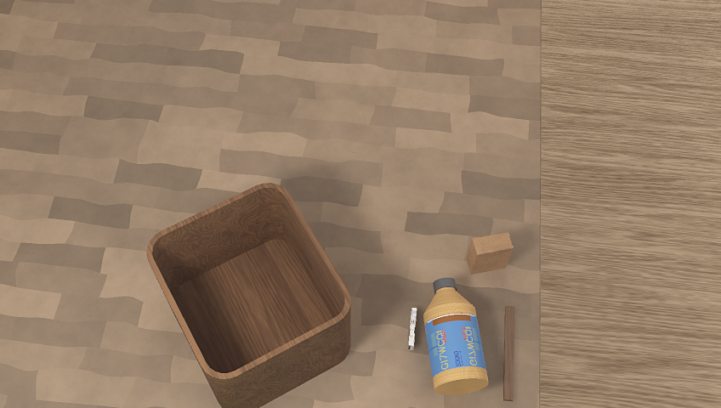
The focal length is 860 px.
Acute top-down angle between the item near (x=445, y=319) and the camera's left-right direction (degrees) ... 84
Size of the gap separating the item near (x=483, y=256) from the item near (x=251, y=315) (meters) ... 0.19
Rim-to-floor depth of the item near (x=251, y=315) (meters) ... 0.15
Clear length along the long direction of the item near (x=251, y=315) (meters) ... 0.19
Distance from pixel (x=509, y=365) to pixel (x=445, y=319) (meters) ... 0.11
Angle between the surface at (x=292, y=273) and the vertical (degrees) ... 90
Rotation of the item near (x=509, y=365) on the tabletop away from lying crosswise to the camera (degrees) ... 84
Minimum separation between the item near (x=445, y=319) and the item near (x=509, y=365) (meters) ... 0.03
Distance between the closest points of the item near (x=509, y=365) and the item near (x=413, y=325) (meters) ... 0.12
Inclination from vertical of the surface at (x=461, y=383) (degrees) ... 0
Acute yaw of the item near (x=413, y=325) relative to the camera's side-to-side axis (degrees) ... 84
